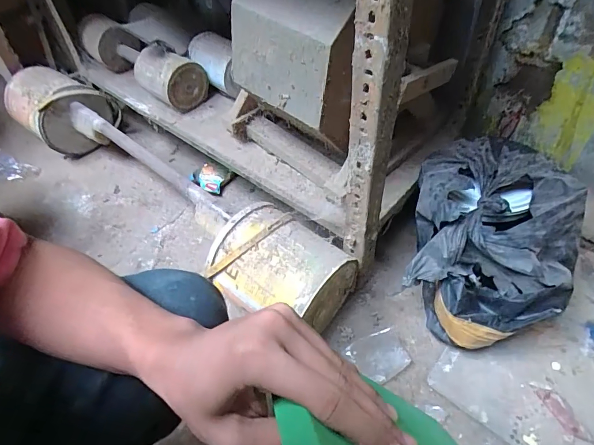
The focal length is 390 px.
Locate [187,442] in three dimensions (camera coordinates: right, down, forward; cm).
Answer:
(-16.4, 33.1, 59.2)

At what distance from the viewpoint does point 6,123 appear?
113.9cm

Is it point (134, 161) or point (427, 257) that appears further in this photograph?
point (134, 161)

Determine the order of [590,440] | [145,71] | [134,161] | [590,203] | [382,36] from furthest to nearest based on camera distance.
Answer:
[134,161] → [145,71] → [590,203] → [590,440] → [382,36]

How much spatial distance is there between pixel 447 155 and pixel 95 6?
101.1cm

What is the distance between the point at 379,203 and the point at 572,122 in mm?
371

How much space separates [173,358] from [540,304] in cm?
55.1

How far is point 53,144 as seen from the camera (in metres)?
0.977

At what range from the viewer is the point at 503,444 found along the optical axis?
1.831 ft

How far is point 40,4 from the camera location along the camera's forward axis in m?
1.040

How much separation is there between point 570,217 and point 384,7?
1.375 ft

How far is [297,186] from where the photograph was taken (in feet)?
2.278

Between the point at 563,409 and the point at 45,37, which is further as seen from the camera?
the point at 45,37

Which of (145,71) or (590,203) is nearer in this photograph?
(590,203)

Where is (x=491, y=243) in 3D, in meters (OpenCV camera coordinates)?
(0.280, 0.030, 0.557)

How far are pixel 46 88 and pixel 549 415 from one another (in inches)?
47.86

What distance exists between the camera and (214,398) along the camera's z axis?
20.1 cm

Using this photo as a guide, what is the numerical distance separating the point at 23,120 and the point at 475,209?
107.8 centimetres

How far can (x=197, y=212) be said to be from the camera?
0.733m

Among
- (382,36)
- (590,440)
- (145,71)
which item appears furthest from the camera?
(145,71)

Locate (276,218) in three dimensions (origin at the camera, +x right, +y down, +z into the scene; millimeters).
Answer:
(-34, -8, 644)

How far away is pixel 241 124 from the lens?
2.491 feet

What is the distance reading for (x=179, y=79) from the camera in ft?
2.728
